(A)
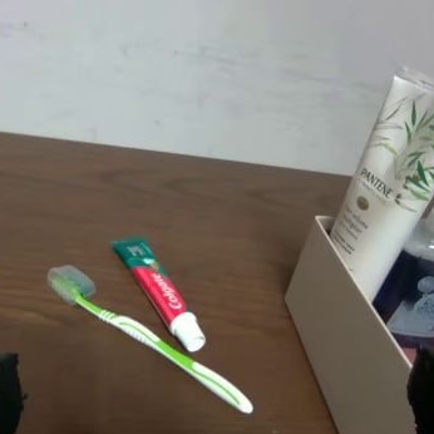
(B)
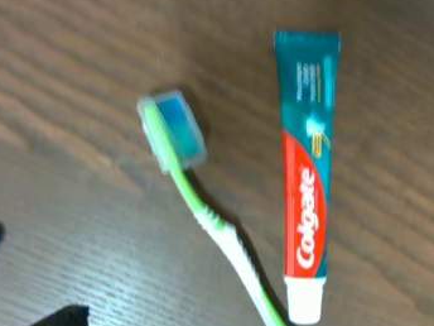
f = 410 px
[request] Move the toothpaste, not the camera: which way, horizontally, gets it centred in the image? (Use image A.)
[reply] right
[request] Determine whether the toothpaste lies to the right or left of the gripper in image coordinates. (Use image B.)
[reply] right
